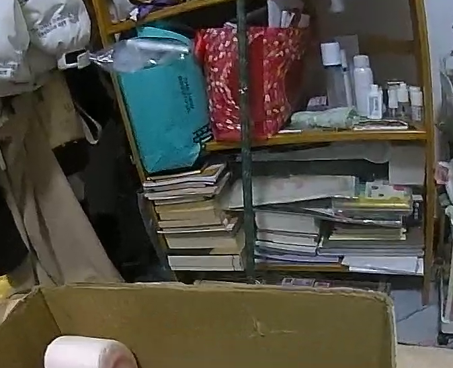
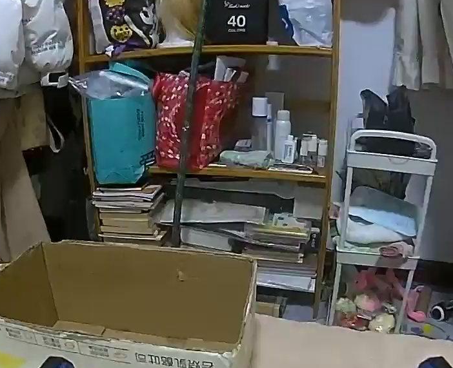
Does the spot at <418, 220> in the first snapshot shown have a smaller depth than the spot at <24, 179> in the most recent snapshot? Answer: yes
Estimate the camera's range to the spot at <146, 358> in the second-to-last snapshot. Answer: approximately 10.7 inches
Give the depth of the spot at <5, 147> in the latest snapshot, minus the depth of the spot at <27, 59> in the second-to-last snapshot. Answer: 9.3 inches
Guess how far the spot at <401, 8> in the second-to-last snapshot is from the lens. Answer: approximately 35.9 inches
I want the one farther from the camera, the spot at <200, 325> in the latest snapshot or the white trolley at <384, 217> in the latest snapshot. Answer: the white trolley at <384, 217> in the latest snapshot
